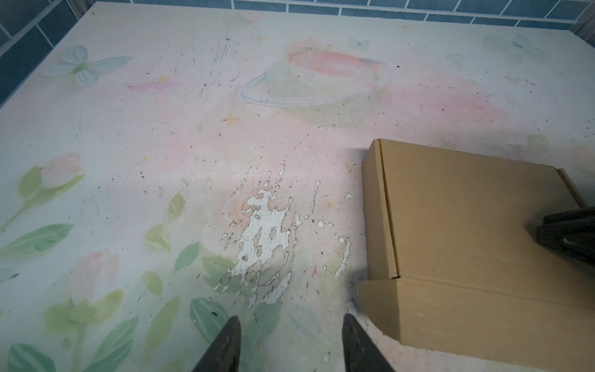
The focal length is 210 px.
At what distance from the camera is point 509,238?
18.0 cm

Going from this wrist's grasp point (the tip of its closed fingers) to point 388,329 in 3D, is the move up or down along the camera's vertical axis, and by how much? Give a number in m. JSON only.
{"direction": "down", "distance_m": 0.035}

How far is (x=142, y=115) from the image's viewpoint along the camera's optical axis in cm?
28.1

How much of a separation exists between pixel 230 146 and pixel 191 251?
0.419ft

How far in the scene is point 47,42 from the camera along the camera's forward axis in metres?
0.395

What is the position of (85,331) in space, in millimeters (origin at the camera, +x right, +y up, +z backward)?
(-160, -93, -163)

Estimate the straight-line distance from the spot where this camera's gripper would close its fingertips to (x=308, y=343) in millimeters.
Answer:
94

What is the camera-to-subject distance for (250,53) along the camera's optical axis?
14.61 inches

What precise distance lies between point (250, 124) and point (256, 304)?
21.0 centimetres

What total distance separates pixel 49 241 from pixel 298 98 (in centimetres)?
32.2

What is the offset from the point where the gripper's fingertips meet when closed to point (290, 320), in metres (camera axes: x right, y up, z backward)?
(0.002, -0.041, -0.081)

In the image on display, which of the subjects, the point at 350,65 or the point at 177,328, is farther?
the point at 350,65

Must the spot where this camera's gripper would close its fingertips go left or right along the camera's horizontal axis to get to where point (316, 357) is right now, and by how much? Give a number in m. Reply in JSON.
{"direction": "right", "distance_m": 0.023}

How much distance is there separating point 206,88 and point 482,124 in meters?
0.422

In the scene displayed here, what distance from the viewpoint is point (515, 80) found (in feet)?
1.265

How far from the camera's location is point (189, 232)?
0.206 metres

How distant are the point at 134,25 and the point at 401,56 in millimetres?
508

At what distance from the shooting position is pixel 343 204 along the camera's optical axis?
0.233 m

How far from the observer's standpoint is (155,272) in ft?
0.612

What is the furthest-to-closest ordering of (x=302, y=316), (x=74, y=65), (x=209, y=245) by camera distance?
(x=74, y=65)
(x=209, y=245)
(x=302, y=316)

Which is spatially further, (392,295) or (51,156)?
(51,156)

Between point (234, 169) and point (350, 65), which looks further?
point (350, 65)

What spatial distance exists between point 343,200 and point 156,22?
1.587ft

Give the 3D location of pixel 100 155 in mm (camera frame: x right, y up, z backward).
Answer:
(-221, 53, -245)

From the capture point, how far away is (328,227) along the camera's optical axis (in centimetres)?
21.8

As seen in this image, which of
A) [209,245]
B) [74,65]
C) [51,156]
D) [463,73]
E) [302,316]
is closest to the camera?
[302,316]

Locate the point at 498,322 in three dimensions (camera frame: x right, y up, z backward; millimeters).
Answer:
(154, -81, -153)
